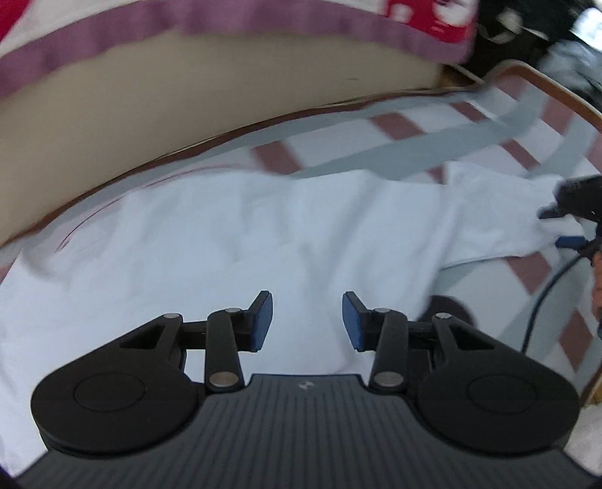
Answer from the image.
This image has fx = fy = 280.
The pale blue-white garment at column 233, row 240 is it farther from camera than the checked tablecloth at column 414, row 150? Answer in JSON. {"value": false}
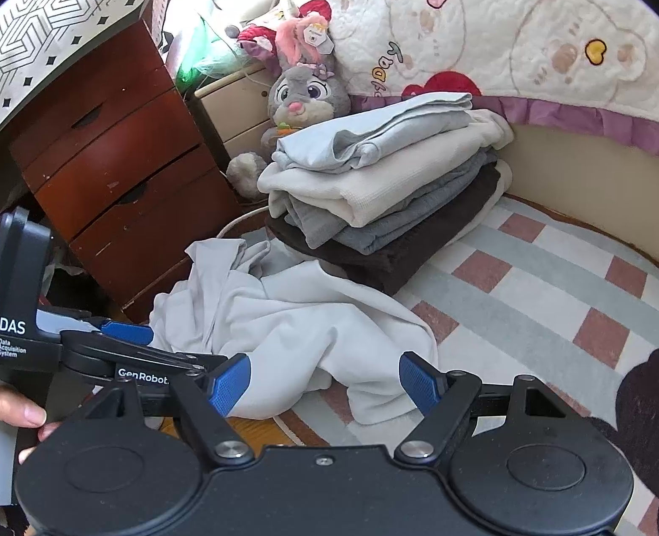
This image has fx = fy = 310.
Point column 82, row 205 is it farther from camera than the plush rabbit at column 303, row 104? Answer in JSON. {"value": false}
